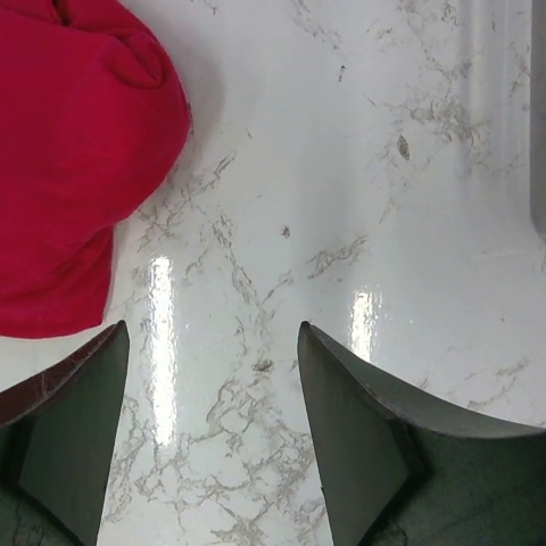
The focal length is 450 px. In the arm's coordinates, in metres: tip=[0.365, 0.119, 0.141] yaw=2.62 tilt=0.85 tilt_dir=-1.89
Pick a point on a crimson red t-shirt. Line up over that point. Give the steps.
Crimson red t-shirt: at (21, 124)
Going straight down, the gripper lands at: (260, 300)
Offset right in the picture ≈ -0.134 m
Offset up in the picture ≈ 0.104 m
Picture right, in the arm's axes = (cos(yaw), sin(yaw)) = (cos(2.62), sin(2.62)) = (-0.867, 0.498)
Picture up, in the arm's axes = (-sin(yaw), cos(yaw)) = (-0.498, -0.867)
Move = offset right · picture right + offset up · picture up = -0.134 · (-0.867, 0.498) + 0.104 · (-0.498, -0.867) = (0.064, -0.157) m
Goal = tip + move = (0.365, 0.119) + (0.064, -0.157) = (0.429, -0.038) m
Length of the move = √(0.064² + (-0.157)²) = 0.170 m
Lined up to begin with (within 0.02 m)? 0.170 ≥ 0.02, so no
